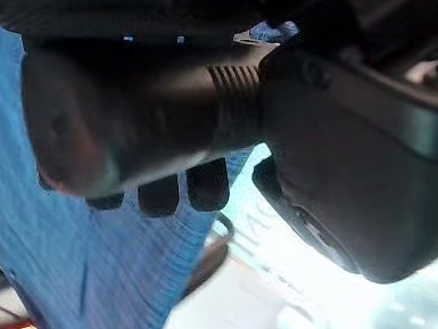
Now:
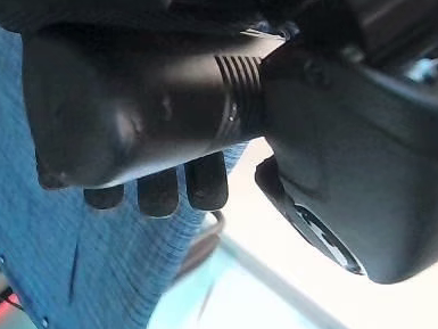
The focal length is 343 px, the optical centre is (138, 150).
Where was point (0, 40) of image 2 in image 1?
hidden
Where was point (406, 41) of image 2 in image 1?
on the gripper
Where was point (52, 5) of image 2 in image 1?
on the gripper
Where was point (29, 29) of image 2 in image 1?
on the gripper
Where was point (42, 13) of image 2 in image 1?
on the gripper
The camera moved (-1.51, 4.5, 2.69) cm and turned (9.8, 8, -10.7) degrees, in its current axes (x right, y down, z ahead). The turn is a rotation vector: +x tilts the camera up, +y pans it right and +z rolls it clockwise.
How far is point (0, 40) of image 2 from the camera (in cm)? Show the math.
Match in image 1: hidden, so can't triangulate
Estimated depth ≈ 23.5 cm
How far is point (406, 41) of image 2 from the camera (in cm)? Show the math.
Match in image 1: it moves with the camera, so can't triangulate
Estimated depth ≈ 5.4 cm
